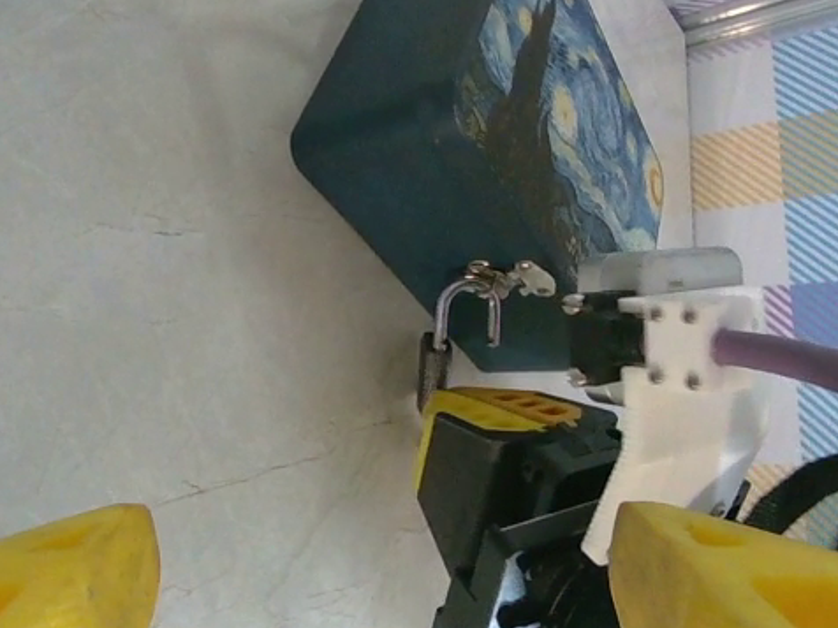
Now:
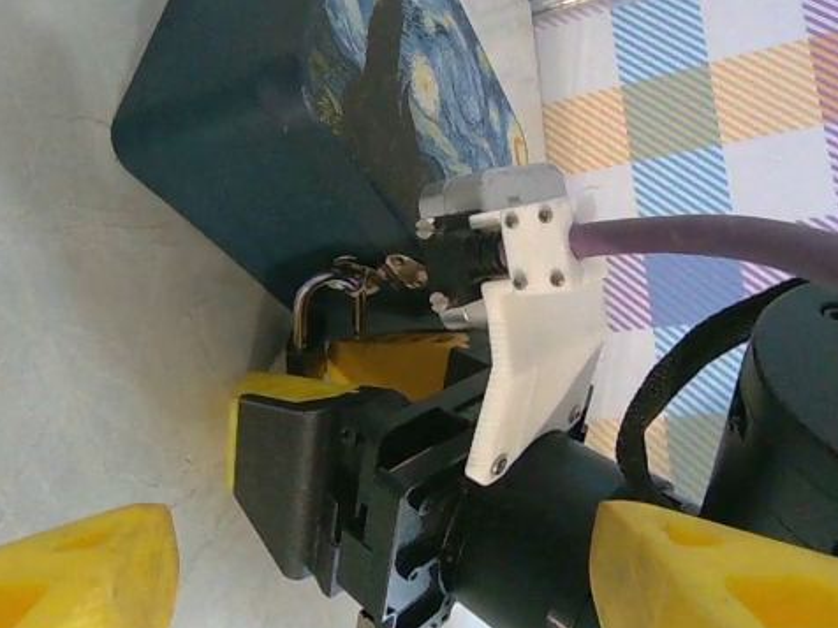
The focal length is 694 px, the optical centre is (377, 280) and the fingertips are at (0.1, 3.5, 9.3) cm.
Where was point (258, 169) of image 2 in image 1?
[410, 176]
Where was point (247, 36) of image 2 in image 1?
[410, 63]
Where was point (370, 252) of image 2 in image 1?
[502, 258]
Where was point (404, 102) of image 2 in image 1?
[542, 126]
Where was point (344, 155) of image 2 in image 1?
[485, 167]
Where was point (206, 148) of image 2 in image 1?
[369, 156]
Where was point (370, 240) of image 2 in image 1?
[503, 247]
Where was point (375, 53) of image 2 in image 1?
[520, 81]
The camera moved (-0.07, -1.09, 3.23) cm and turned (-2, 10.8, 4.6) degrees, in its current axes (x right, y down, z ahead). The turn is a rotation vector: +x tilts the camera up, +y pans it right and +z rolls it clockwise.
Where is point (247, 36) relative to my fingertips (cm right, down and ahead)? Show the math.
Match in image 1: (410, 63)
Lens distortion: small, but the point shifts too little to triangulate reliably
Depth by eye ≈ 19.5 cm
Right of the camera = (x - centre x) * depth / focal length = (247 - 377) * 19.5 / 694 = -3.7 cm
Down from the camera = (y - centre y) * depth / focal length = (36 - 280) * 19.5 / 694 = -6.9 cm
From the fingertips = (right, down, depth) - fingertips = (-3.7, -6.9, 19.5) - (0.1, 3.5, 9.3) = (-3.8, -10.4, 10.2) cm
Between the fingers? no
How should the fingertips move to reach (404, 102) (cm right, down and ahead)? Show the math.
Match in image 1: (542, 126)
Lens distortion: small
Without the rotation = (542, 126) rotated by (2, -10.8, -4.6) degrees = (396, 97)
Disparity in x = 396 - 404 = -8 px, too small to triangulate
Depth by eye ≈ 22.6 cm
Right of the camera = (x - centre x) * depth / focal length = (404 - 377) * 22.6 / 694 = 0.9 cm
Down from the camera = (y - centre y) * depth / focal length = (102 - 280) * 22.6 / 694 = -5.8 cm
From the fingertips = (right, down, depth) - fingertips = (0.9, -5.8, 22.6) - (0.1, 3.5, 9.3) = (0.8, -9.3, 13.3) cm
Between the fingers? no
